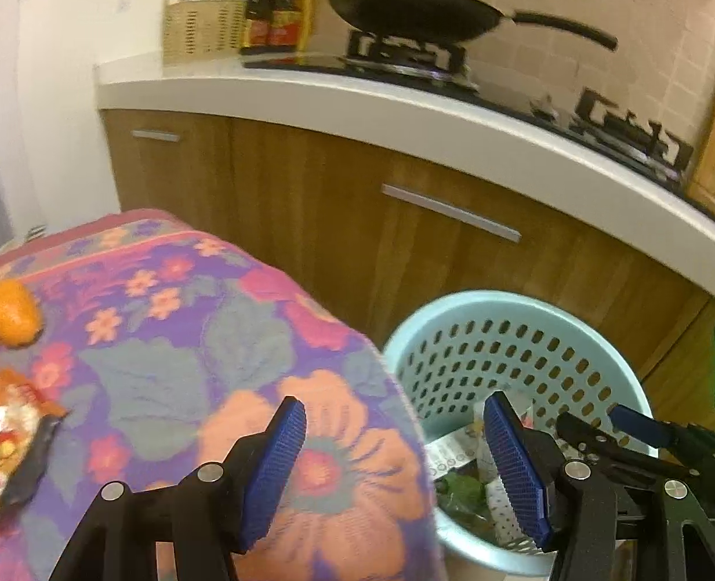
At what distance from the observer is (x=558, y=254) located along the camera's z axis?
0.309 metres

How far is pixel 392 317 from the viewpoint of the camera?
1.527 feet

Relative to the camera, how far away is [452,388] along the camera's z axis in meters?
0.417

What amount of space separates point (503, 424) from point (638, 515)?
1.84 inches

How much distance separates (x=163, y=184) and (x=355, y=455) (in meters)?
0.580

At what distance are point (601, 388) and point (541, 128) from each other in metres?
0.283

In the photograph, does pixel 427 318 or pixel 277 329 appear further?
pixel 427 318

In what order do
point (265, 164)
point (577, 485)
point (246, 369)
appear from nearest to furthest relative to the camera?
point (577, 485)
point (246, 369)
point (265, 164)

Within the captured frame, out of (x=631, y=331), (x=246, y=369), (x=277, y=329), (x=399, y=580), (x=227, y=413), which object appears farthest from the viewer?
(x=631, y=331)

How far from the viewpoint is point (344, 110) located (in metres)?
0.317

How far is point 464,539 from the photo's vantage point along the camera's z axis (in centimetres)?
17.2

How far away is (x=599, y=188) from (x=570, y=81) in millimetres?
609

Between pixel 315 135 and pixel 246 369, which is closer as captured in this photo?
pixel 246 369

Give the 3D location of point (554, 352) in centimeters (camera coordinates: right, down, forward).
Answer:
(21.6, 6.7, 34.7)

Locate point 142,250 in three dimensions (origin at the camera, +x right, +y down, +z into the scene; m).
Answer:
(-0.181, -0.035, 0.259)

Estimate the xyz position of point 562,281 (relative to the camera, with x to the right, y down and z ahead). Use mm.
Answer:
(208, -12, 321)

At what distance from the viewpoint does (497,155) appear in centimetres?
27.4

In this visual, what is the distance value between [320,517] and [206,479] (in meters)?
0.086

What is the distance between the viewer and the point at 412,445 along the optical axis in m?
0.173

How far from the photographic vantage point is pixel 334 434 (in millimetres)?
164

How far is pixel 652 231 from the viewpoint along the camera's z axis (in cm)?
23.0

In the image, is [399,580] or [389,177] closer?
[399,580]

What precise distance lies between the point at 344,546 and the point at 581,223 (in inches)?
12.45
